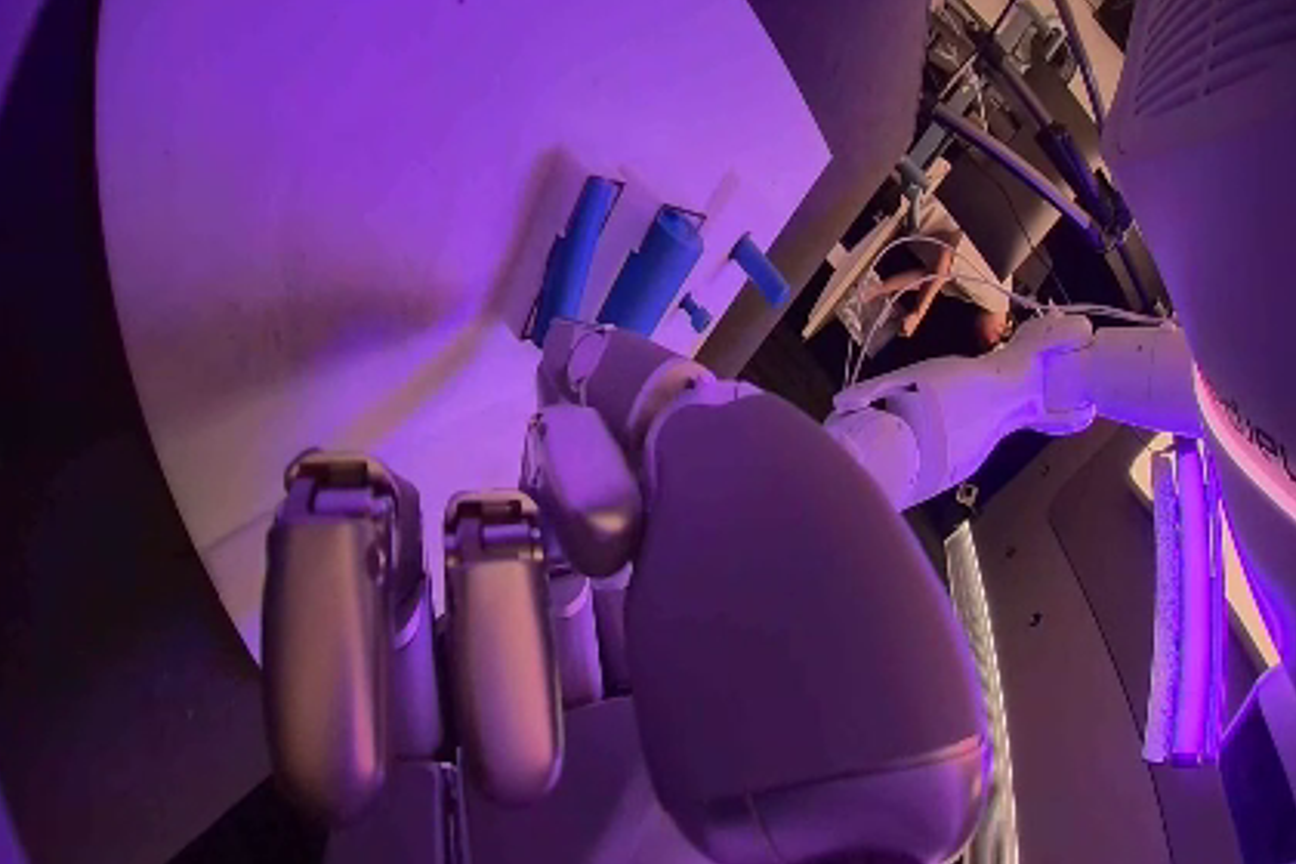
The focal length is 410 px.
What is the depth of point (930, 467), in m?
0.355
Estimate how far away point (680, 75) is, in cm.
11.9
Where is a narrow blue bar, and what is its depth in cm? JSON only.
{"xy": [658, 266], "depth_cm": 14.7}
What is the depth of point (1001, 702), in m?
1.602
